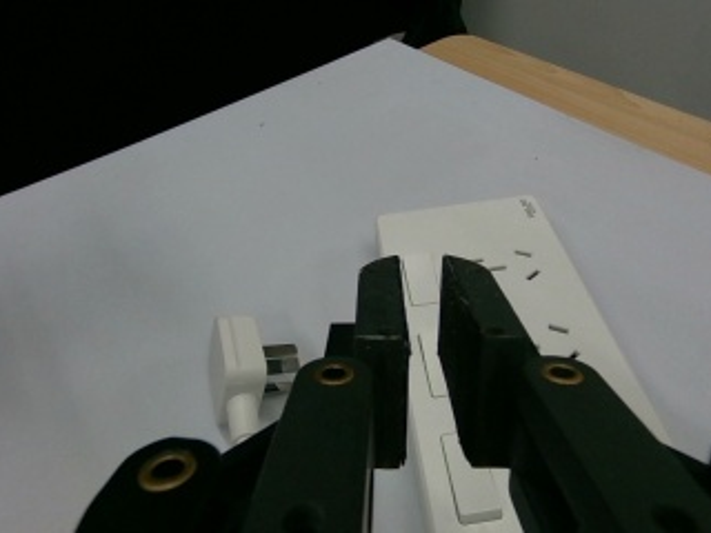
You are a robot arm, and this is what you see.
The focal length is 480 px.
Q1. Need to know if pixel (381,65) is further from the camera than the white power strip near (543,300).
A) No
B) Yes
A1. B

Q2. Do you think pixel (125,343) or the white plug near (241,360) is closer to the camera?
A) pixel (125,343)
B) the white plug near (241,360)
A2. B

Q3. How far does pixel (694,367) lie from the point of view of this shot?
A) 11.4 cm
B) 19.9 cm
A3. B

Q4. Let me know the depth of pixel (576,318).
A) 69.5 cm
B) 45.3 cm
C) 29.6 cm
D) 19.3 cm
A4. D

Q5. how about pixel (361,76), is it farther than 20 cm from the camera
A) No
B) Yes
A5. B

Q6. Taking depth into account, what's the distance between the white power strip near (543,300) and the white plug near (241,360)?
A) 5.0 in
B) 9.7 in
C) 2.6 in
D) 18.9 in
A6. A

